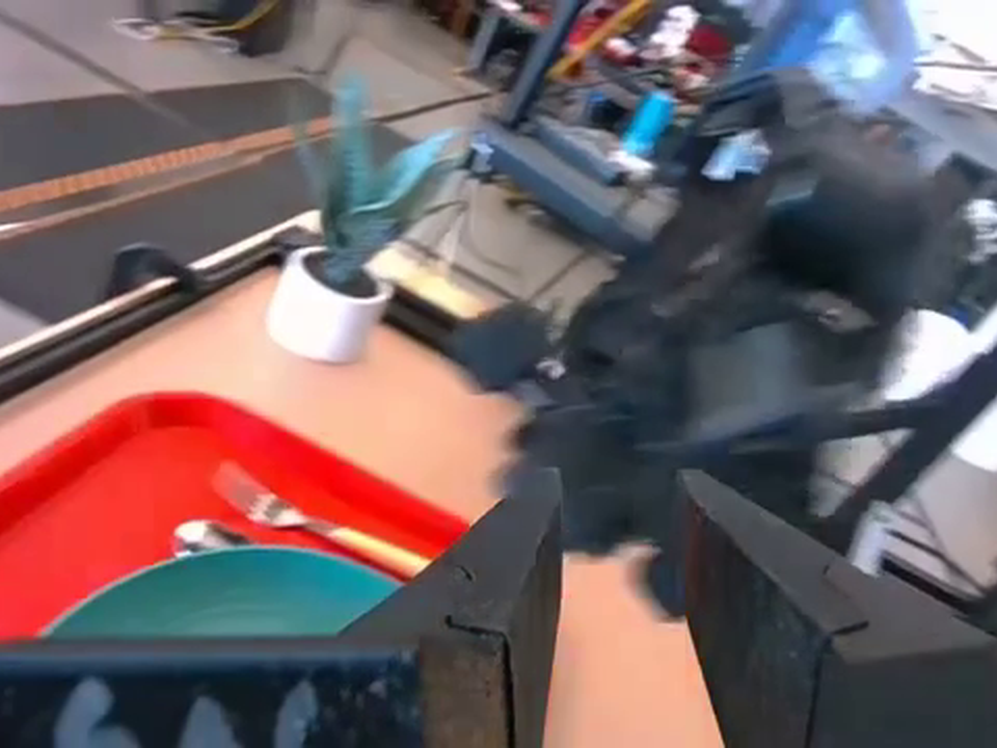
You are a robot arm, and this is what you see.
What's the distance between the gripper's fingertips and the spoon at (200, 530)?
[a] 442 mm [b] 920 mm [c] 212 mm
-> a
